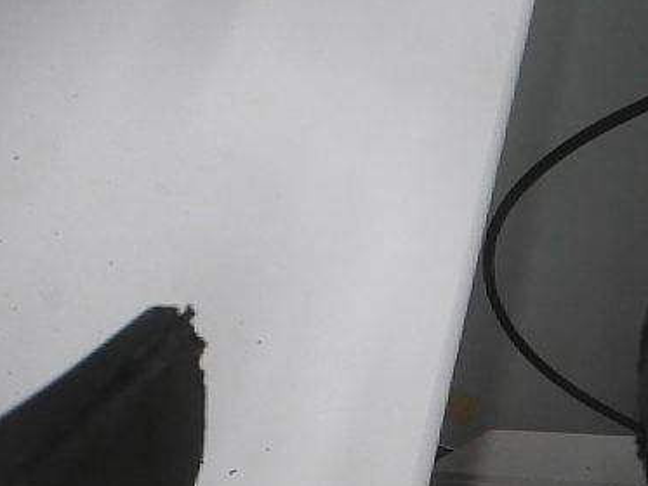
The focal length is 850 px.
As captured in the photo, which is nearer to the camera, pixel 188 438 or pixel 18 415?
pixel 18 415

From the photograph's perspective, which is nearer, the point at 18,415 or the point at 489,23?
the point at 18,415

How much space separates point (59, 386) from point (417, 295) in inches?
8.95

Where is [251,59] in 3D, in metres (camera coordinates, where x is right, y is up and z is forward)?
(-0.029, 0.072, 0.333)

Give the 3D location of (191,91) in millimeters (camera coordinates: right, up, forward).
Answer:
(-49, 56, 319)

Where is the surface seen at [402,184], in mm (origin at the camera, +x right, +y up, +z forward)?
(30, 23, 330)

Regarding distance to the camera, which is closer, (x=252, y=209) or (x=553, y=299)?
(x=252, y=209)

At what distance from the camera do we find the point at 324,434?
0.282 metres

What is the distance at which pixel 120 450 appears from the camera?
93 mm

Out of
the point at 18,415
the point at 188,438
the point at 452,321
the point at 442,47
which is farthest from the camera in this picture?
the point at 442,47

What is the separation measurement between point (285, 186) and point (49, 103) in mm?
85

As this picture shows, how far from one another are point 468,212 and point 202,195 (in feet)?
0.340

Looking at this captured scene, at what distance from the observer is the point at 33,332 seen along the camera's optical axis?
269mm

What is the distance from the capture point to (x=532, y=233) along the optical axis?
128.1cm

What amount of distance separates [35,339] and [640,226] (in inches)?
48.41

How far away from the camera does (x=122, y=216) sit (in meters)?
0.292

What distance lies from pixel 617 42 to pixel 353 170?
1.260 meters

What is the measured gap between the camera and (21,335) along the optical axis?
0.268m

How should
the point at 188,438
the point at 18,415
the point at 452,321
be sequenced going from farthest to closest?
the point at 452,321, the point at 188,438, the point at 18,415

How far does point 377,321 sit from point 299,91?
0.318 ft

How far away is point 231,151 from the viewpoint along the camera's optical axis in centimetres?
31.4

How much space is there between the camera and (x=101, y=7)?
322 mm

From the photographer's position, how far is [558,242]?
4.218 ft
